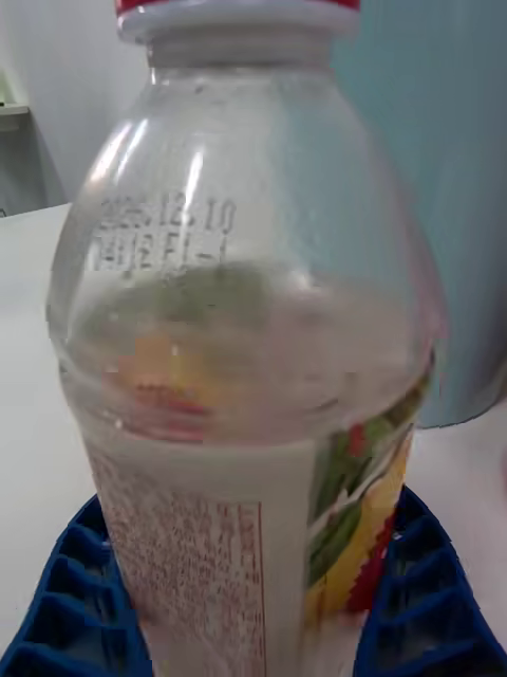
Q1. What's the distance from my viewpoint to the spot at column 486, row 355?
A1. About 0.219m.

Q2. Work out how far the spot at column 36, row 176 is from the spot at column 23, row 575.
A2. About 1.559m.

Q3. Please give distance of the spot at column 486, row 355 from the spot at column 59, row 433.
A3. About 0.250m.

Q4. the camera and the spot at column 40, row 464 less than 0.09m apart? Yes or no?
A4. No.

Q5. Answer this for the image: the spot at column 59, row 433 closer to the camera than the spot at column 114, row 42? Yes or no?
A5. Yes.

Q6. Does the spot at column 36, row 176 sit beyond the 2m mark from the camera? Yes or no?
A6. No.

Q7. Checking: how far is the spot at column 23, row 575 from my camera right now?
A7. About 0.182m.

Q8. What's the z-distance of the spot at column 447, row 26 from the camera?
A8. About 0.136m.

